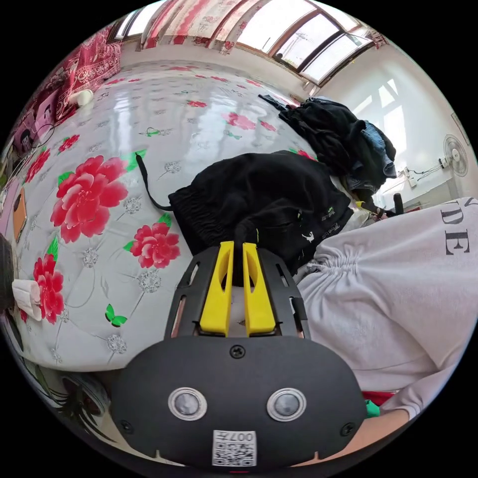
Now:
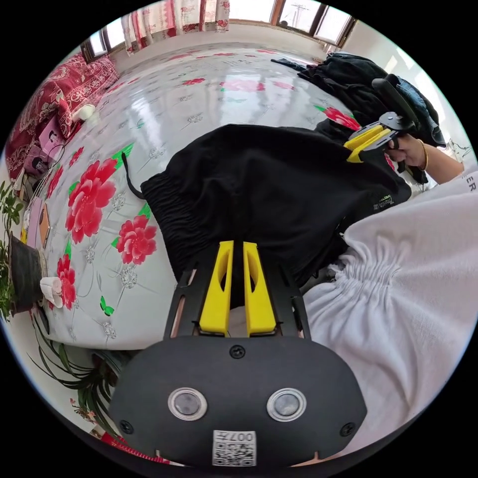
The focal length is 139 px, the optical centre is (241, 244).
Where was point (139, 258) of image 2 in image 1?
[162, 262]
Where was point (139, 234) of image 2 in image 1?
[159, 240]
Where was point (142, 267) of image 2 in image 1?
[166, 271]
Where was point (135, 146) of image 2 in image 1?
[148, 154]
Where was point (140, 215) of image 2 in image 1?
[159, 222]
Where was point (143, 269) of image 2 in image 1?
[167, 273]
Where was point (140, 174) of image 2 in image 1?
[159, 183]
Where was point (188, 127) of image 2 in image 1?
[199, 151]
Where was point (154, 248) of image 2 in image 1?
[178, 253]
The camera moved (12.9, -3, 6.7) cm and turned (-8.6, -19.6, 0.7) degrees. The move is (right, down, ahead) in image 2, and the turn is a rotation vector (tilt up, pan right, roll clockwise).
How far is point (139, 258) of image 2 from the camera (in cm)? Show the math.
Same point in image 1: (162, 262)
Lens distortion: too large to triangulate
Estimated depth ~ 22.1 cm
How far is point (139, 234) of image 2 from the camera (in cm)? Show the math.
Same point in image 1: (159, 240)
Lens distortion: too large to triangulate
Estimated depth ~ 23.0 cm
